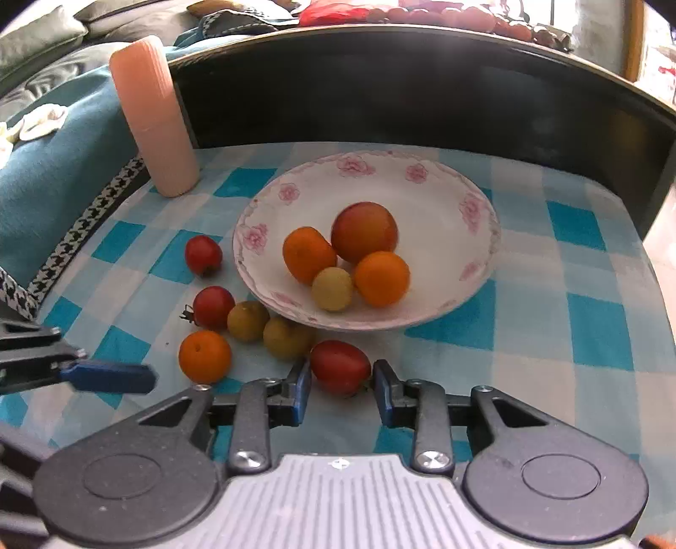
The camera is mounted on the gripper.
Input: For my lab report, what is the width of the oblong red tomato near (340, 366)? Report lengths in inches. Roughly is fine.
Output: The estimated width of the oblong red tomato near (340, 366) is 1in.
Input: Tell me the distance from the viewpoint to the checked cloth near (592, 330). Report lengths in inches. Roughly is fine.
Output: Looking through the camera, the checked cloth near (592, 330) is about 6in away.
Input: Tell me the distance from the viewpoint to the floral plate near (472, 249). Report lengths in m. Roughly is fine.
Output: The distance from the camera to the floral plate near (472, 249) is 0.20m.
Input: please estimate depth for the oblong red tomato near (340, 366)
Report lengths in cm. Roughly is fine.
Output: Measured from the camera, the oblong red tomato near (340, 366) is 13cm away.
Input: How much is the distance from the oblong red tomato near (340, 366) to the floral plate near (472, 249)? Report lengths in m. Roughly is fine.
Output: The distance from the oblong red tomato near (340, 366) to the floral plate near (472, 249) is 0.12m.
